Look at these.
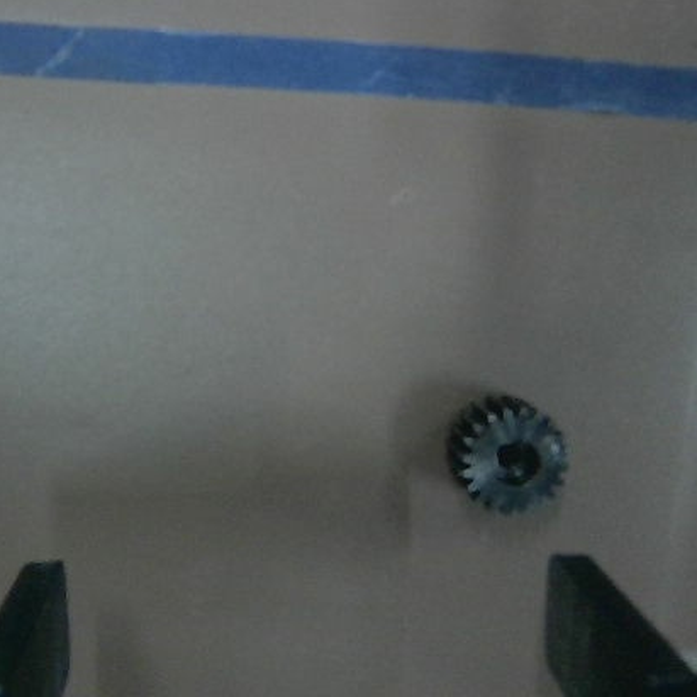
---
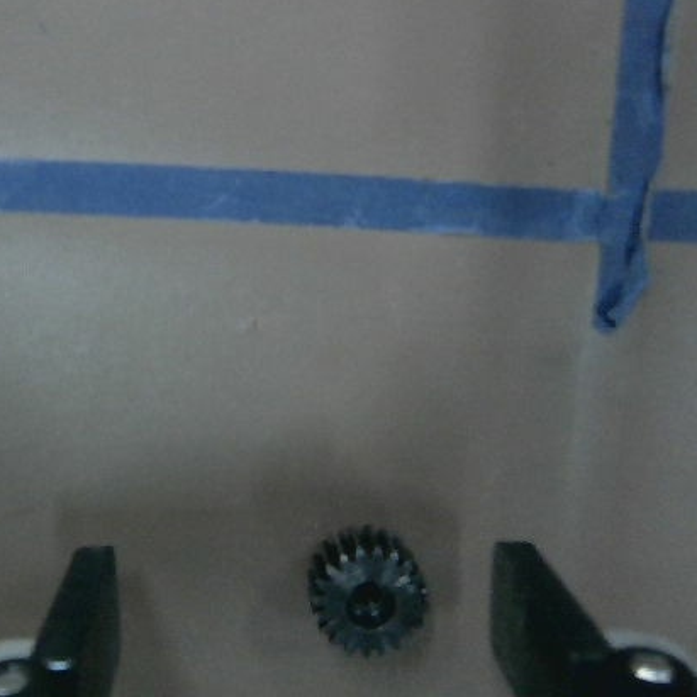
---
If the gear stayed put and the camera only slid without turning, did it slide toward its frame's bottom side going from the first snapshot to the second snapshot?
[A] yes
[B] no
B

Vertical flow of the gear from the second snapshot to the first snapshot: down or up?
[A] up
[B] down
A

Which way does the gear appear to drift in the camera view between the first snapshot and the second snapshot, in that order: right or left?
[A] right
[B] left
B

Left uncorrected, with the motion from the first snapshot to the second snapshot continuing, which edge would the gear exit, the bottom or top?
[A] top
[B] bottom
B

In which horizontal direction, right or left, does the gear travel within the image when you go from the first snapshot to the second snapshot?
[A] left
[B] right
A

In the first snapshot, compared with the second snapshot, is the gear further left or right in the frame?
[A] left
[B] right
B

